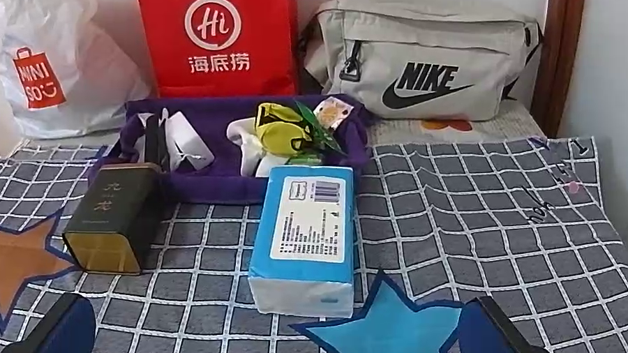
> Please work out how wide the blue tissue pack is. Answer in centimetres.
approximately 8.8 centimetres
> Which object has the greater depth, the blue tissue pack or the grey Nike pouch?
the grey Nike pouch
